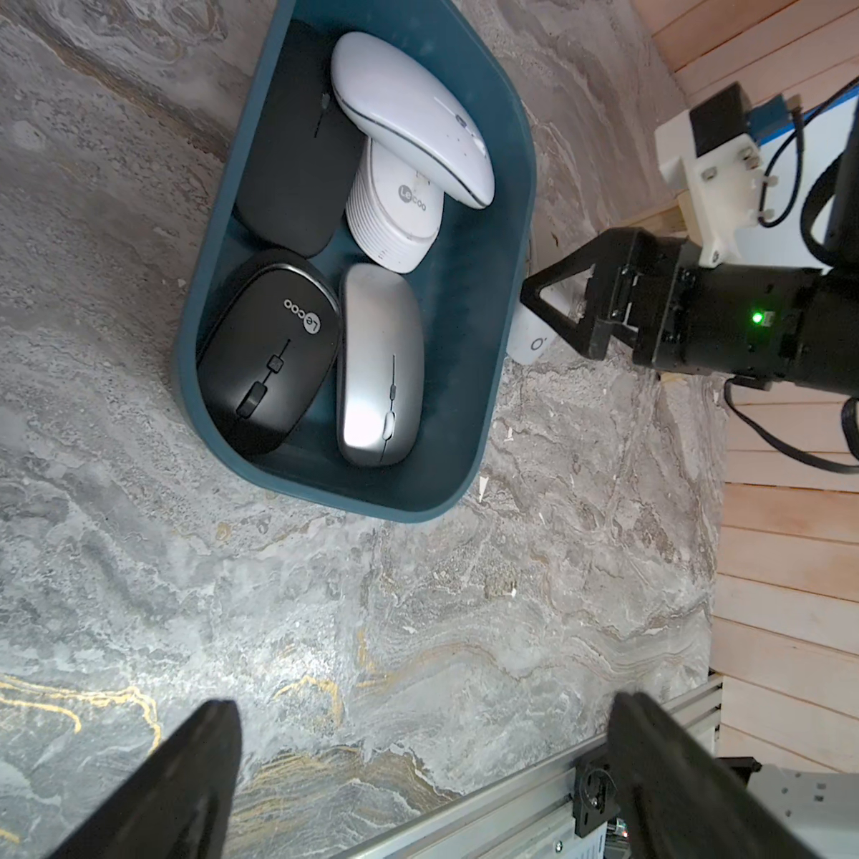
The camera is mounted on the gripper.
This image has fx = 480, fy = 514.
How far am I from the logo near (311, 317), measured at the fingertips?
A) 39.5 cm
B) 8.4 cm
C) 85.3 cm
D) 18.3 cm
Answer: D
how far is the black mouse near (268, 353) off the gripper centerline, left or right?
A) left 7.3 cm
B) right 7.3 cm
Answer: A
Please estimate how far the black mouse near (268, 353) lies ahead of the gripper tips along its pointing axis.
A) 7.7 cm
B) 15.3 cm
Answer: B
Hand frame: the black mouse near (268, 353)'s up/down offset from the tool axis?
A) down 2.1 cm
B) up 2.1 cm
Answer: B
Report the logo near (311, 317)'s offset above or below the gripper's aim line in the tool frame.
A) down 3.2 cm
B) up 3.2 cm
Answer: B
